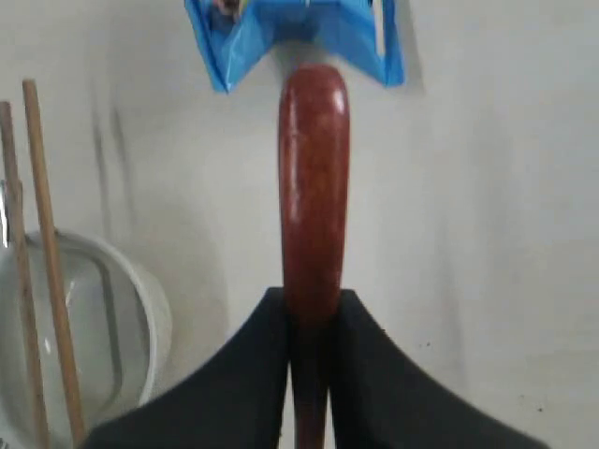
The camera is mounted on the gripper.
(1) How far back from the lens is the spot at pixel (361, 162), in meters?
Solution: About 0.265 m.
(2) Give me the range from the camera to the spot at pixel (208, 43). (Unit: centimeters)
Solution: That's 22.8 cm.
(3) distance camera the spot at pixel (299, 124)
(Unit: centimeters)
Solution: 7.8 cm.
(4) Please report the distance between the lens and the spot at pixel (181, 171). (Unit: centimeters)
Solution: Roughly 29.8 cm.
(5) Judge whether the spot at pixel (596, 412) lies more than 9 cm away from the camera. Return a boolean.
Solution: True
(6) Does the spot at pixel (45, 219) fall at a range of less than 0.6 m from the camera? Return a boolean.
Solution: True
